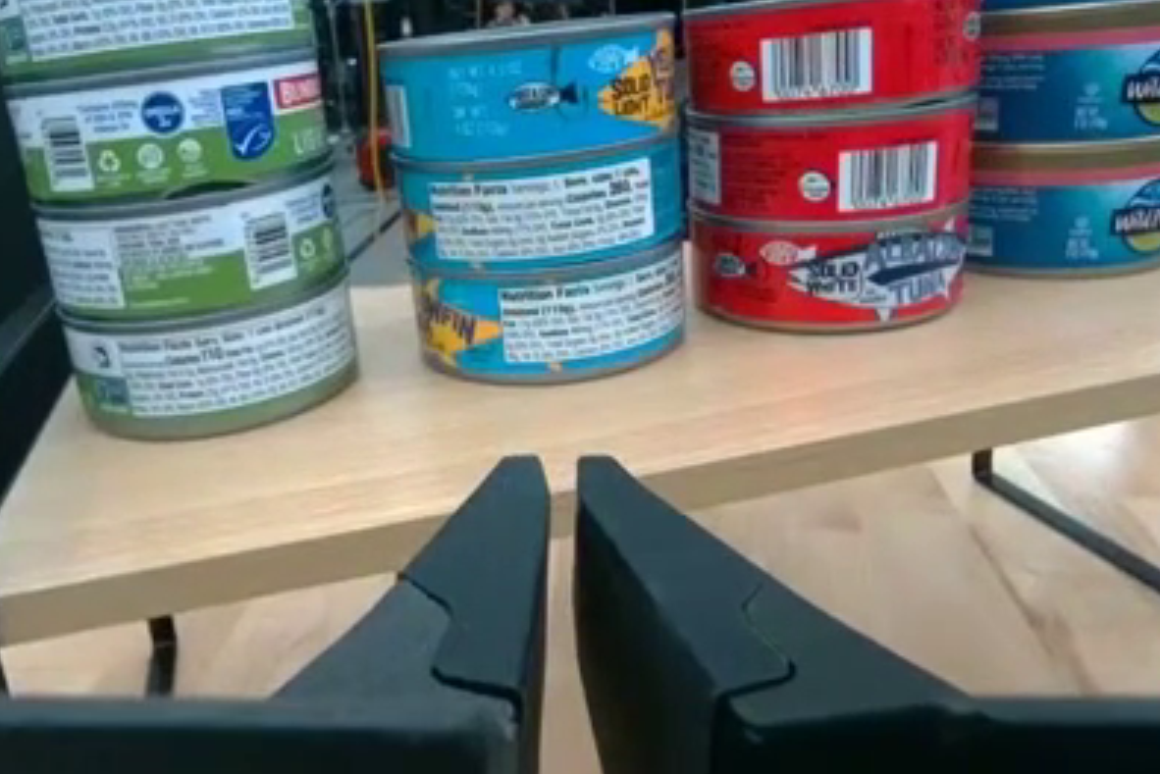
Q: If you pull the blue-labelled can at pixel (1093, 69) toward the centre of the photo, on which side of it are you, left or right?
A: left
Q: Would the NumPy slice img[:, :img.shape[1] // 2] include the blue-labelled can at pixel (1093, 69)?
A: no
